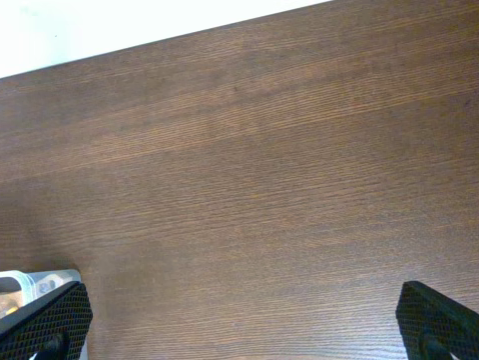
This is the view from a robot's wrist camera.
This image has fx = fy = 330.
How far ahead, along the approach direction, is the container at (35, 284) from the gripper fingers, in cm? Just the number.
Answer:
17.9
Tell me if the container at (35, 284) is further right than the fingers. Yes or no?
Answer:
No.
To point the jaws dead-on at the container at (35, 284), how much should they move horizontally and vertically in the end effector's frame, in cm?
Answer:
20.9 to the left, 16.2 down
